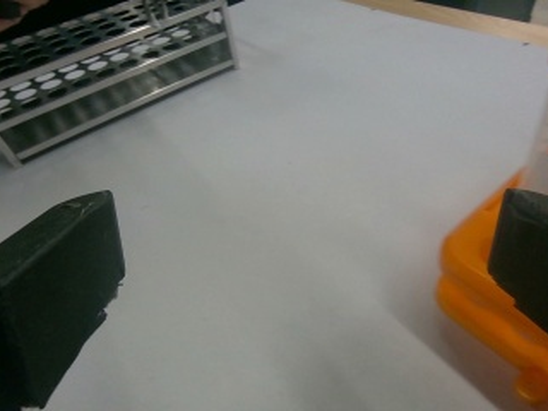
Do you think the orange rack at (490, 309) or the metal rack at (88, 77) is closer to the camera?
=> The orange rack, by the look of it.
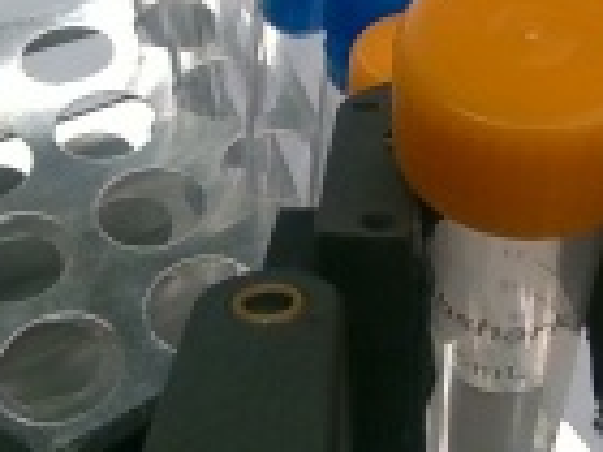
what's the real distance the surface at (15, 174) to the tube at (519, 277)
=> Straight line: 110 mm.
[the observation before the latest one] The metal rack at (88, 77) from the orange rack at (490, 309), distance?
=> Best guess: 366 mm.
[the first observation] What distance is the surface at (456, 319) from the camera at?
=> Roughly 165 mm.
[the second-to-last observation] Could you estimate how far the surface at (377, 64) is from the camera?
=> 378 mm from the camera.
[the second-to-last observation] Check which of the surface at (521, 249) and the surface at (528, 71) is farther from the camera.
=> The surface at (528, 71) sits farther back.
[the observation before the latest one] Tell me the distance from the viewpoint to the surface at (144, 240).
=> Around 249 mm.
